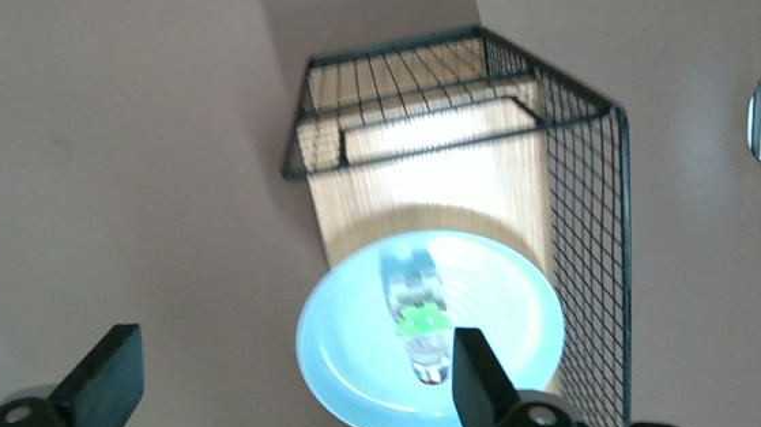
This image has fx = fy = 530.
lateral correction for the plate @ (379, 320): Right
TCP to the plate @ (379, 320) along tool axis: 21.4 centimeters
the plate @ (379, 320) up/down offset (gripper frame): 7.6 centimeters down
